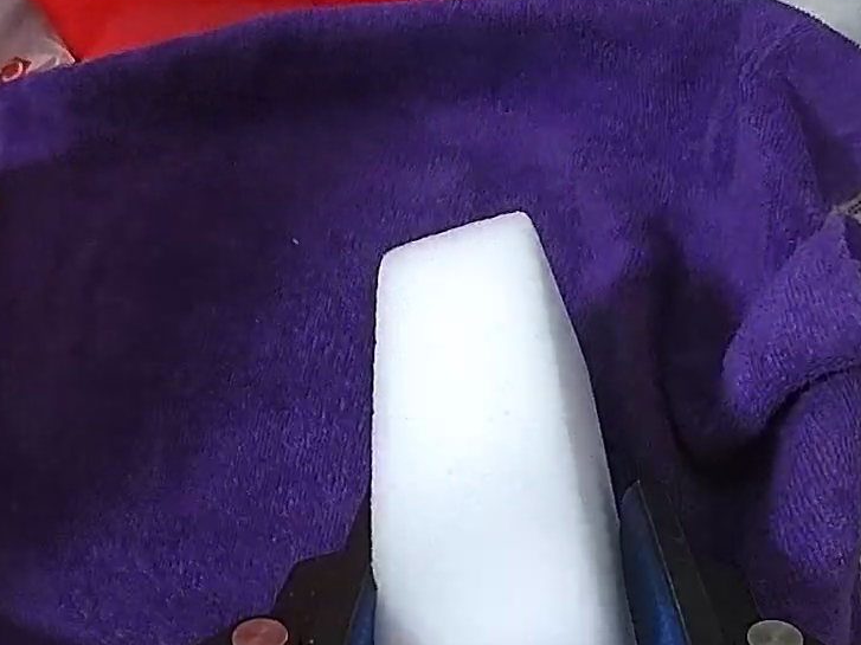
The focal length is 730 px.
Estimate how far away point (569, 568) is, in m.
0.083
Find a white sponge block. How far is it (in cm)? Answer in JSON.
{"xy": [505, 633], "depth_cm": 8.1}
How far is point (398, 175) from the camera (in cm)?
21.0
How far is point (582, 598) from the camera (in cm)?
8.0
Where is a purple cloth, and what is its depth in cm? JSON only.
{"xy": [84, 457], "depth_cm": 17.5}
